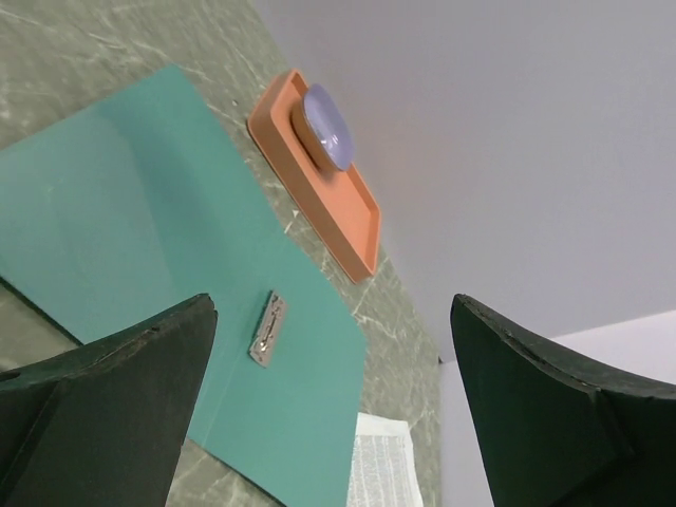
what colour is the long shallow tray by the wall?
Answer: orange
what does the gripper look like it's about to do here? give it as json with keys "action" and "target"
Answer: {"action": "pick up", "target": "small metal piece with holes"}
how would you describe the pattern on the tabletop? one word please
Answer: marbled
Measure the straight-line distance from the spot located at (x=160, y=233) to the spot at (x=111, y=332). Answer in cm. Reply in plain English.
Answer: Around 10.5 centimetres, point to point.
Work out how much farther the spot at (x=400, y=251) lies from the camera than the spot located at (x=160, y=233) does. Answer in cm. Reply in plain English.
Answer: 60.4 centimetres farther.
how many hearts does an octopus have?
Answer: three hearts
